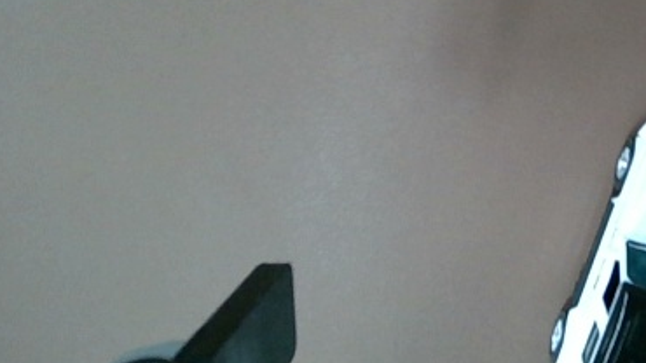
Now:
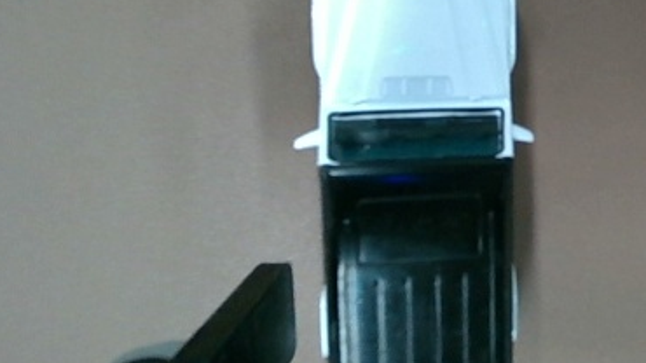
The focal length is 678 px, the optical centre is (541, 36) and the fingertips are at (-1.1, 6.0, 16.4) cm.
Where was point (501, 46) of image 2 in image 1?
out of view
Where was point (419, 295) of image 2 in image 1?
out of view
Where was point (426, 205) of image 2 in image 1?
out of view
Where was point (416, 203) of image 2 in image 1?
out of view
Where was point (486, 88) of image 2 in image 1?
out of view
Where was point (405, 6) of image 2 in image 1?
out of view
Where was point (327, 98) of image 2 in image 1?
[628, 229]
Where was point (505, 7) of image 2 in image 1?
out of view
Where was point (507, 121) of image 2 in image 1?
out of view
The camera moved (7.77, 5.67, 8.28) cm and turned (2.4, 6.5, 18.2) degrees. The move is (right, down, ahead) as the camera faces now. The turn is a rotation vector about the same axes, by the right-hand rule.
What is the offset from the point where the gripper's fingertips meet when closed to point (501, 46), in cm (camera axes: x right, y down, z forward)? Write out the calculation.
Match in image 1: out of view, so can't triangulate
Depth ≈ 17.4 cm
Right of the camera = (x - centre x) · depth / focal length = (501 - 541) · 17.4 / 678 = -1.0 cm
Down from the camera = (y - centre y) · depth / focal length = (46 - 36) · 17.4 / 678 = 0.3 cm
Offset = (right, down, depth) - fingertips = (-1.0, 0.3, 17.4) - (-1.1, 6.0, 16.4) = (0.1, -5.7, 1.0) cm
Between the fingers? no
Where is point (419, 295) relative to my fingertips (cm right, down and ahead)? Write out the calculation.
Match in image 1: out of view, so can't triangulate
Depth ≈ 15.3 cm
Right of the camera = (x - centre x) · depth / focal length = (419 - 541) · 15.3 / 678 = -2.8 cm
Down from the camera = (y - centre y) · depth / focal length = (295 - 36) · 15.3 / 678 = 5.8 cm
Offset = (right, down, depth) - fingertips = (-2.8, 5.8, 15.3) - (-1.1, 6.0, 16.4) = (-1.7, -0.2, -1.1) cm
Between the fingers? yes
